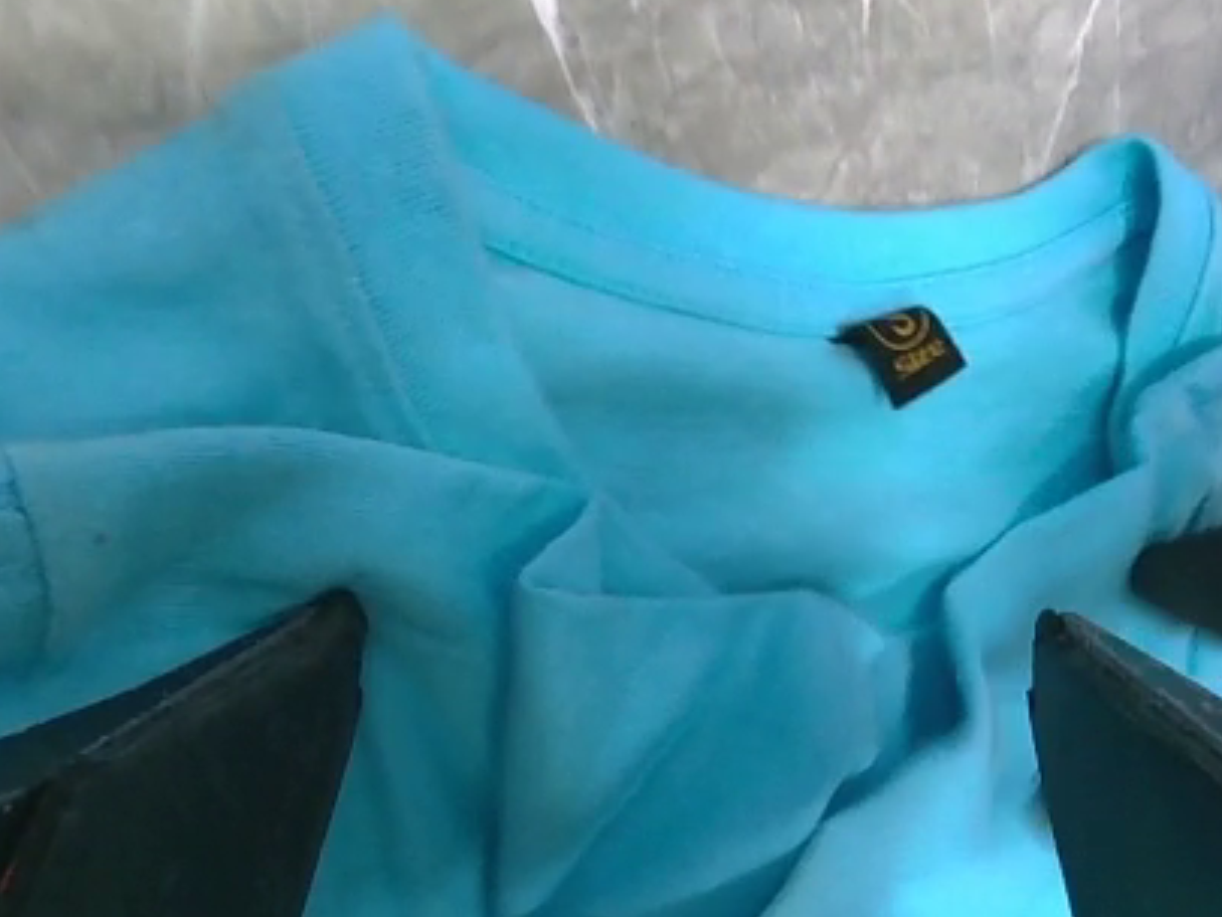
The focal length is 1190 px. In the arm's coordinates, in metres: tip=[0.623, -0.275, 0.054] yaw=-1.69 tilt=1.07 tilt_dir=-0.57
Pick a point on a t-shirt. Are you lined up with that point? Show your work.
T-shirt: pixel (689, 906)
Spot straight below the gripper: (605, 619)
Error right in the picture ≈ 0.019 m
Error up in the picture ≈ -0.045 m
Picture right, in the arm's axes = (cos(yaw), sin(yaw)) = (cos(-1.69), sin(-1.69)) = (-0.119, -0.993)
Picture up, in the arm's axes = (-sin(yaw), cos(yaw)) = (0.993, -0.119)
Move = error right × picture right + error up × picture up = 0.019 × (-0.119, -0.993) + (-0.045) × (0.993, -0.119) = (-0.047, -0.014) m
Target = tip + move = (0.623, -0.275) + (-0.047, -0.014) = (0.576, -0.289) m
Length of the move = √((-0.047)² + (-0.014)²) = 0.049 m
Lined up (within 0.02 m)? 0.049 ≥ 0.02, so no
